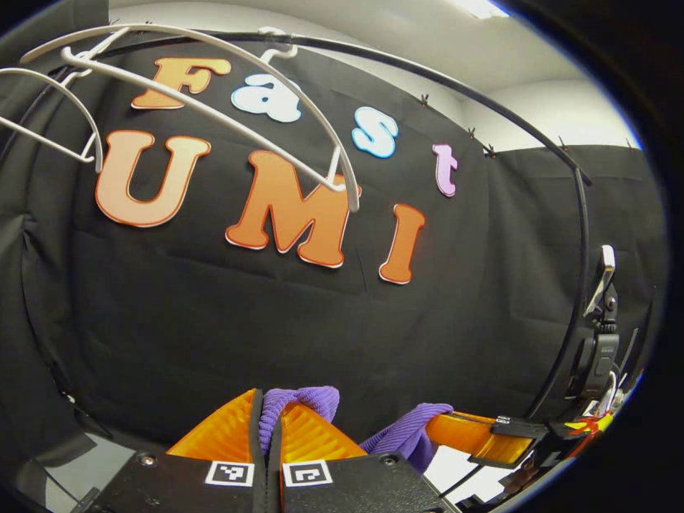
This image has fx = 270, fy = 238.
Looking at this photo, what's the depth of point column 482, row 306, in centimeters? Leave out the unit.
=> 85.0
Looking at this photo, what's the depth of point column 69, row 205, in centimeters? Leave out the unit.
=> 43.8
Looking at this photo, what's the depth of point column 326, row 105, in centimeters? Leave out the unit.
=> 77.3
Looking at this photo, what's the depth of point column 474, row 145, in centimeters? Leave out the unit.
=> 94.2
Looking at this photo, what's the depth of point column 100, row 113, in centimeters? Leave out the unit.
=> 42.4
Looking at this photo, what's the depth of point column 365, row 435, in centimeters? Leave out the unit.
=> 80.0
